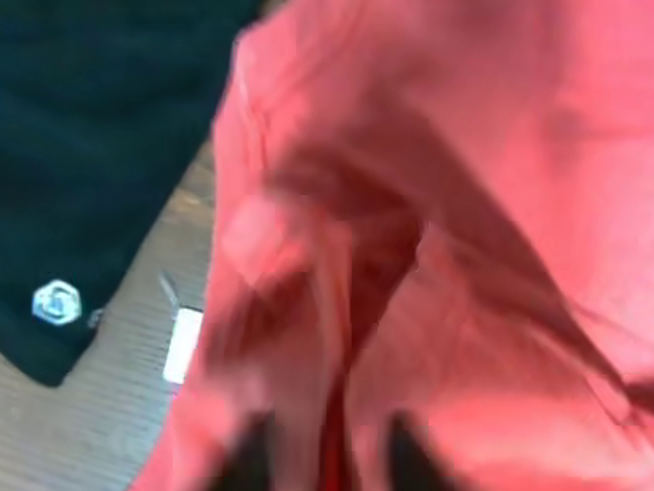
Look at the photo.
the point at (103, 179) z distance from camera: 21 cm.
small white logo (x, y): (56, 303)
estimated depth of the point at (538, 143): 20 cm.
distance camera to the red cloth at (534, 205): 20 cm.
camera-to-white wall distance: White wall not visible.
